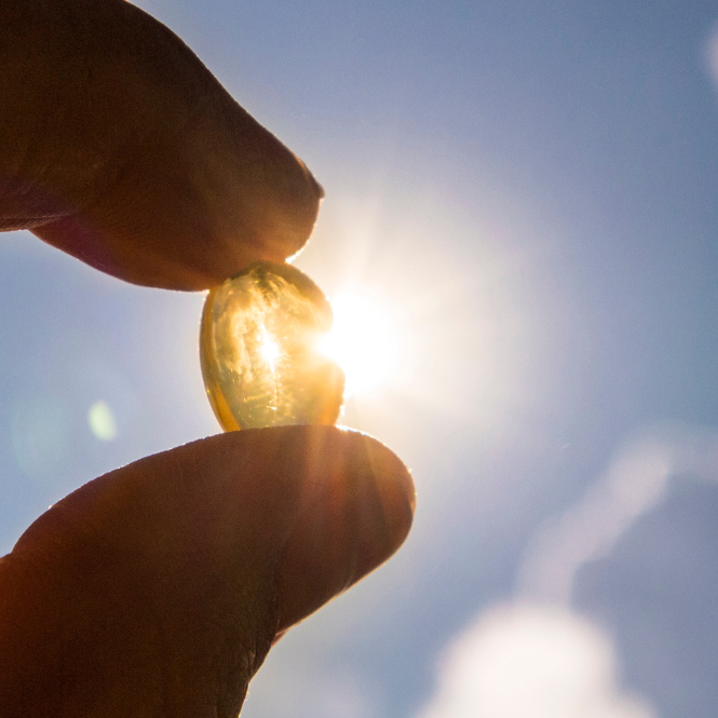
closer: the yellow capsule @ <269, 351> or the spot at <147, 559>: spot at <147, 559>
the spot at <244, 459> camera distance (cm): 6.4
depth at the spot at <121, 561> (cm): 5.7
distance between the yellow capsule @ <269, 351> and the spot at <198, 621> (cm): 3.4
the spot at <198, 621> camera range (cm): 5.9
